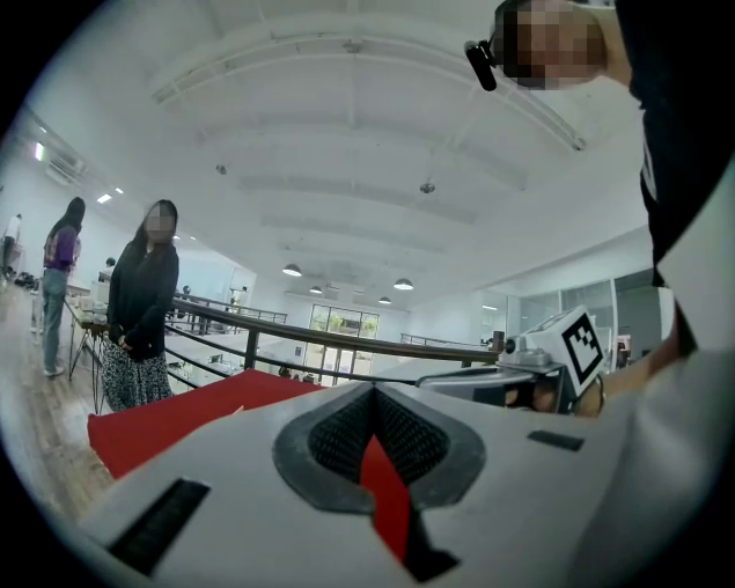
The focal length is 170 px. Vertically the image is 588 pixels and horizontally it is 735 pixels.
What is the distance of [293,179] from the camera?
3.193 metres

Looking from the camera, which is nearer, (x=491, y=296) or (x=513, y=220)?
(x=513, y=220)

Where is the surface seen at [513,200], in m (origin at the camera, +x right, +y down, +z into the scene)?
(2.645, -1.715, 2.393)

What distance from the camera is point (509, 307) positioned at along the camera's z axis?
3860mm

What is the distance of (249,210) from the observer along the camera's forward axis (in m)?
4.032

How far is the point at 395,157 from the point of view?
8.062 ft

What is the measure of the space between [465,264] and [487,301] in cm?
123.3

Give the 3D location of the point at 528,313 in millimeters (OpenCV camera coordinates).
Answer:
(4192, 495, 3563)

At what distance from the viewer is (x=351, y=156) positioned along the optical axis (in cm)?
257.0

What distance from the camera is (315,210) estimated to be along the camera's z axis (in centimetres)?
403.8

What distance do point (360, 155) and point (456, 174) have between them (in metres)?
1.671

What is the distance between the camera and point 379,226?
428.8 centimetres

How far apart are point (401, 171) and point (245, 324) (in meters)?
3.241

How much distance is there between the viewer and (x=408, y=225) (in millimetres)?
4048

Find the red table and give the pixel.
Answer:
(171,417)

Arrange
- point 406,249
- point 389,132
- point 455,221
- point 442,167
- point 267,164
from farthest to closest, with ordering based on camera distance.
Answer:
point 406,249
point 455,221
point 267,164
point 442,167
point 389,132

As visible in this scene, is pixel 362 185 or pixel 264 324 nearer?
pixel 264 324

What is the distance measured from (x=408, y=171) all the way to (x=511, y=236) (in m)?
2.158
